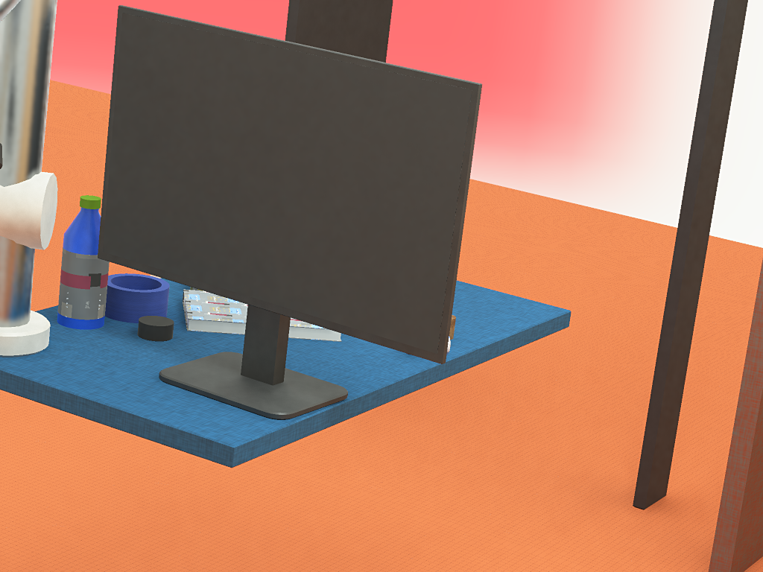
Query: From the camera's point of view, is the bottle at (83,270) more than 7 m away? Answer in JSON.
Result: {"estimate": false}
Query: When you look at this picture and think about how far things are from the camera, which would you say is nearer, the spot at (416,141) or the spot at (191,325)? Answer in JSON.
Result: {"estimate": "spot at (416,141)"}
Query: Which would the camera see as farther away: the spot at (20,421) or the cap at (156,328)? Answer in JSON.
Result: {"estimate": "spot at (20,421)"}
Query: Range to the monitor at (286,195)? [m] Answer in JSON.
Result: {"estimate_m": 2.58}
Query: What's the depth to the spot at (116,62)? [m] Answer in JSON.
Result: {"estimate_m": 2.71}
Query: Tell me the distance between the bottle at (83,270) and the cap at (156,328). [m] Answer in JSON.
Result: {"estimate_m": 0.13}
